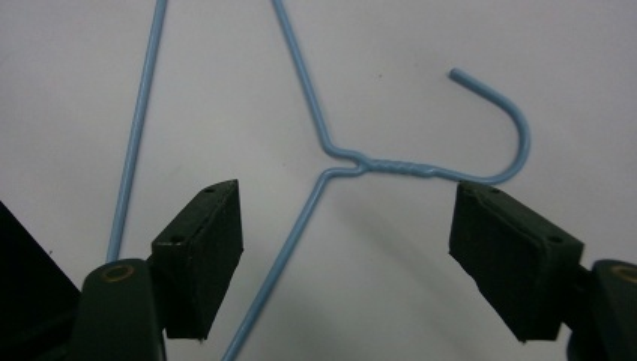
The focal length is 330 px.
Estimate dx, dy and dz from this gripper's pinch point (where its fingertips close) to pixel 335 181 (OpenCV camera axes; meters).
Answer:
(0.000, -0.006, 0.047)

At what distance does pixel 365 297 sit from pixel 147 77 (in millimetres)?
156

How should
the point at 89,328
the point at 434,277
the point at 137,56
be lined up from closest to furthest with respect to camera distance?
the point at 89,328
the point at 434,277
the point at 137,56

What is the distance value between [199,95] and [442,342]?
167mm

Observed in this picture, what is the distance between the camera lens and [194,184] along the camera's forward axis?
161 mm

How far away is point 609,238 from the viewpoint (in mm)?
152

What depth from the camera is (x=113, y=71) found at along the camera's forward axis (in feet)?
0.564

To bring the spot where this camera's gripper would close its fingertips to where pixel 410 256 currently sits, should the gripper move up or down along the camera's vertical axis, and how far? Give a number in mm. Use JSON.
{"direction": "down", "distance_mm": 29}

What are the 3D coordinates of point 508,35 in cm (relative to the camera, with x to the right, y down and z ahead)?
(10.0, -7.6, 17.1)

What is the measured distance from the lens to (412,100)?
166mm

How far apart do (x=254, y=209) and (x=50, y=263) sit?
102 mm

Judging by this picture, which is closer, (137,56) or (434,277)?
(434,277)

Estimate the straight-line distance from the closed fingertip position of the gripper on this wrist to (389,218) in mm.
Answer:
52

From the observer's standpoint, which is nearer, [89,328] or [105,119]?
[89,328]

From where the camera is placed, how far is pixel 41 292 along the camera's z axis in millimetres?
155

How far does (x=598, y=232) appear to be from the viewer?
0.152 m

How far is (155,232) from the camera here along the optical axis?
157 mm

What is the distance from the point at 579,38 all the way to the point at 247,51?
0.174 metres

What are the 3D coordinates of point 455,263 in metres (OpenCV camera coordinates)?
(0.064, 0.039, 0.151)

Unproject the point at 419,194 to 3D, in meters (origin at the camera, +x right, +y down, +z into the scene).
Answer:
(0.049, 0.007, 0.158)

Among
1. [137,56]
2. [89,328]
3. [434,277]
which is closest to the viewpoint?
[89,328]

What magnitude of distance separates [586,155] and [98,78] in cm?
25.2

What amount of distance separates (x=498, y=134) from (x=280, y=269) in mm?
125

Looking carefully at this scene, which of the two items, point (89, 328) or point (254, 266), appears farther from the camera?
point (254, 266)

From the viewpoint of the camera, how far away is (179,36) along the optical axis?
0.175m

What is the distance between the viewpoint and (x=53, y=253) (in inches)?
6.18

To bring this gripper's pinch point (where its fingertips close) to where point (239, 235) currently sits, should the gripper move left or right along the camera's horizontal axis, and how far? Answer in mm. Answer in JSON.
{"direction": "left", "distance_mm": 33}
